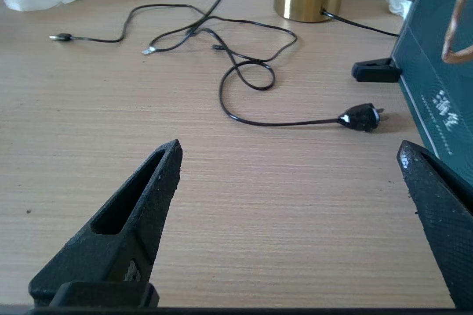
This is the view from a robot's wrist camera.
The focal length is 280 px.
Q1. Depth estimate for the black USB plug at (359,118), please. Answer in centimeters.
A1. Roughly 33.6 cm.

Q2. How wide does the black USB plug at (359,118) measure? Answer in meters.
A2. Roughly 0.042 m.

